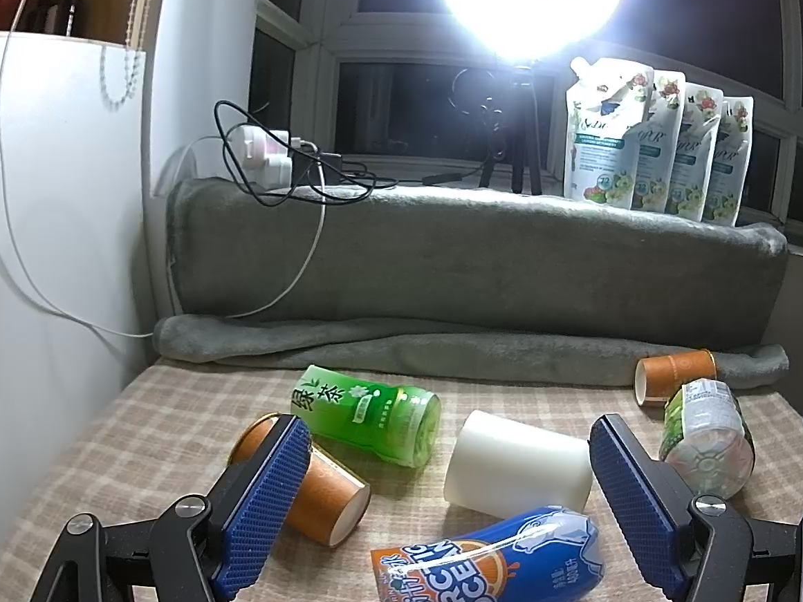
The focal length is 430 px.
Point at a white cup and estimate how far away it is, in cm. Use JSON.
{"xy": [518, 468], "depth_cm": 25.8}
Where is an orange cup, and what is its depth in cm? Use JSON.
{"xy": [321, 489], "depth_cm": 23.5}
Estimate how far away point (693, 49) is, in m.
1.012
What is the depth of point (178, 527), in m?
0.064
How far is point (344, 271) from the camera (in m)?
0.468
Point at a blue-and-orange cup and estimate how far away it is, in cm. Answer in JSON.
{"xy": [494, 579], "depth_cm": 17.7}
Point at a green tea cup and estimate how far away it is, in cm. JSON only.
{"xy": [369, 413], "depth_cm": 31.4}
